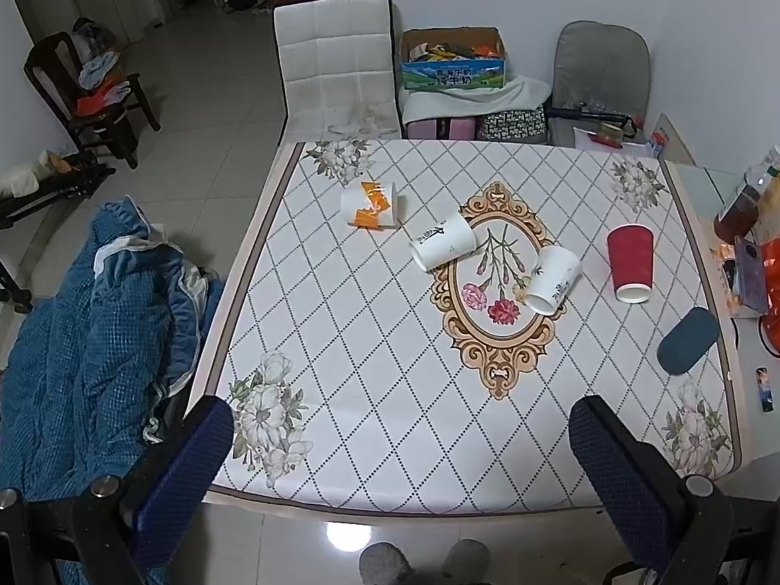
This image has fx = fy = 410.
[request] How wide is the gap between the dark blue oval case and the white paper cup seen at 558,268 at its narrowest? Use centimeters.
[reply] 17.7 centimetres
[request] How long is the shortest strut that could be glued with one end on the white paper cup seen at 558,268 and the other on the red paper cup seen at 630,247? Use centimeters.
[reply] 7.6 centimetres
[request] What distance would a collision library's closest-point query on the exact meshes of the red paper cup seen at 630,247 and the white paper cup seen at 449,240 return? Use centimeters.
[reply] 23.4 centimetres
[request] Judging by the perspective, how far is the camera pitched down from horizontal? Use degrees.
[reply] 58 degrees
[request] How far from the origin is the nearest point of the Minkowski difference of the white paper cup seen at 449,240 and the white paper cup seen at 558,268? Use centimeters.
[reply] 10.1 centimetres
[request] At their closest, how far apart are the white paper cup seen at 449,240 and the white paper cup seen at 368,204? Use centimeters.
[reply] 7.0 centimetres
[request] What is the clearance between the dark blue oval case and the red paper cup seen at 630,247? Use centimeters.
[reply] 7.2 centimetres
